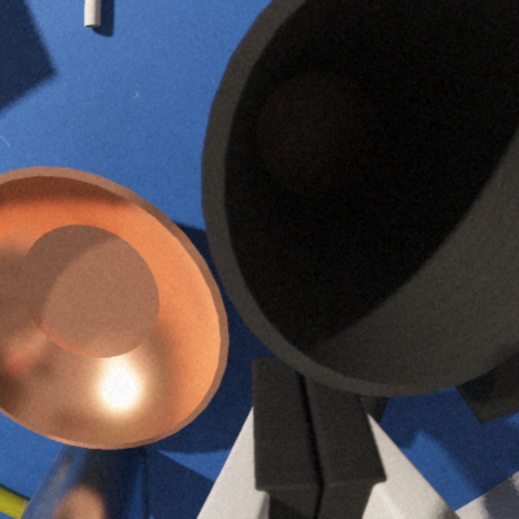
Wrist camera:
For a straight-on approach to the cup at (93, 486), shift the end effector 8.2cm to the left and 8.2cm down.
In the gripper's camera frame, the direction toward the cup at (404, 184) is up.
From the hand camera's perspective, point (84, 4) is offset from the gripper centerline by 11.1cm up.
The end effector points straight at point (8, 474) after shifting 17.7cm to the left and 14.7cm down.
Measured at the fingertips, my distance to the bowl at (78, 308) is 11.0cm.
To reach the cup at (404, 184), the hand has to go right.
Looking down the gripper's axis, the fingertips are behind the cup at (404, 184) by 4.8cm.
Looking through the camera, point (8, 474) is about 21.1cm away.
